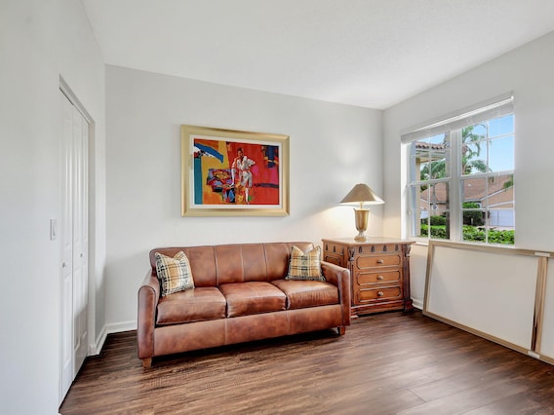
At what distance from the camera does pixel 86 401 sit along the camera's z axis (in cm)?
181

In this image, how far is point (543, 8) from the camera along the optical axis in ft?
7.30

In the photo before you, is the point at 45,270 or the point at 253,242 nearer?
the point at 45,270

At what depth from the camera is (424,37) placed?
8.36ft

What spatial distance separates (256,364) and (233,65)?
9.28 ft

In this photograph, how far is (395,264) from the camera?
11.8 ft

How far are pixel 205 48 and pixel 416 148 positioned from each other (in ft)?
9.62

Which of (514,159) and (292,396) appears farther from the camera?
(514,159)

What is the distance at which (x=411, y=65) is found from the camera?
3.06 meters

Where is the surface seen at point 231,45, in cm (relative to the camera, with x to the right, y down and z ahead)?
(-42, -148, 263)

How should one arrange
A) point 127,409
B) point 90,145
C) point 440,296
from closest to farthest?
point 127,409
point 90,145
point 440,296

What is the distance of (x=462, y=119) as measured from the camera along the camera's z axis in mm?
3288

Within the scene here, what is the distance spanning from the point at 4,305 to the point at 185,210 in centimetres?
215

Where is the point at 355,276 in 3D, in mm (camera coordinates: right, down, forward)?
(904, 796, 3389)

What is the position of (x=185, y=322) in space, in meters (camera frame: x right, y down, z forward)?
(-0.75, 0.95, 2.36)

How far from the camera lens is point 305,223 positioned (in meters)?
3.83

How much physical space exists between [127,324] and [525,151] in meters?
4.21

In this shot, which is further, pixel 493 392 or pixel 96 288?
pixel 96 288

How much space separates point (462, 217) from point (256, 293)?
253cm

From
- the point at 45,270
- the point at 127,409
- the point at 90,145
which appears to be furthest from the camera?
the point at 90,145

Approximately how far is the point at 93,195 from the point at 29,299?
136 centimetres

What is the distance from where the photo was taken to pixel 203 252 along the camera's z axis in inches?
120

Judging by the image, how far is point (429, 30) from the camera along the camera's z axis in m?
2.45
